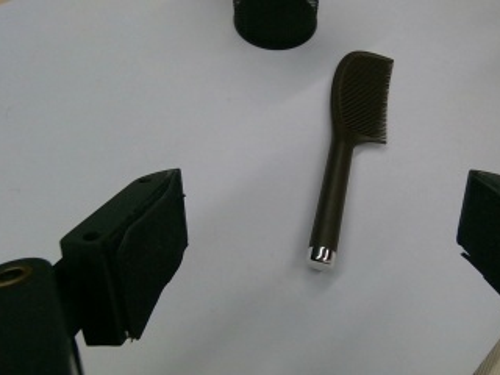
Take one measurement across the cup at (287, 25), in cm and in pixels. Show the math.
Real span ~ 7.7 cm
Endpoints: (235, 25), (316, 25)
Span in pixels = 316 - 235 = 81 px
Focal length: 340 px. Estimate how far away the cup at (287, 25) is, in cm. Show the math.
Distance from the camera = focal length * real span / span in pixels = 340 * 7.7 / 81 = 32.3 cm
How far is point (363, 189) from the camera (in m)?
0.263
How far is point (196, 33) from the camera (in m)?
0.327
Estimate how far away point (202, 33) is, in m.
0.328
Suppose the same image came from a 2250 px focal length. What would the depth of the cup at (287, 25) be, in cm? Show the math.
Distance from the camera = focal length * real span / span in pixels = 2250 * 7.7 / 81 = 213.9 cm
